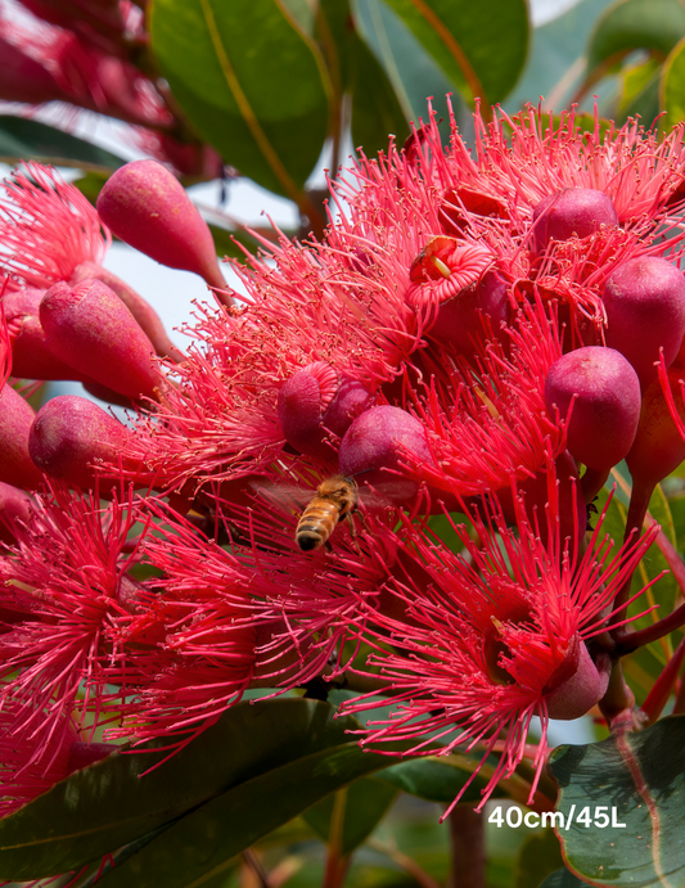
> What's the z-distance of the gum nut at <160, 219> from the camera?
From the lens, the gum nut at <160, 219> is about 8.9 in away.
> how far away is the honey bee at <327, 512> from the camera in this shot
Measured from the camera, the honey bee at <327, 512> is 7.7 in away.
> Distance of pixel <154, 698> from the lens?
From where the picture was taken, pixel <154, 698> is about 7.6 in away.
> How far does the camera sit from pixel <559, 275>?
Along the camera's viewing axis, pixel <559, 275> is 7.7 in out.
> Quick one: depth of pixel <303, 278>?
The range from the camera to pixel <303, 278> is 8.3 in.
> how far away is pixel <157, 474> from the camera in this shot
As far as I can tell, pixel <157, 474> is 8.2 in from the camera.
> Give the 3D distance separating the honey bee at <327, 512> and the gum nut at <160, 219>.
The estimated distance from the gum nut at <160, 219> to the honey bee at <327, 512> is 2.5 in.
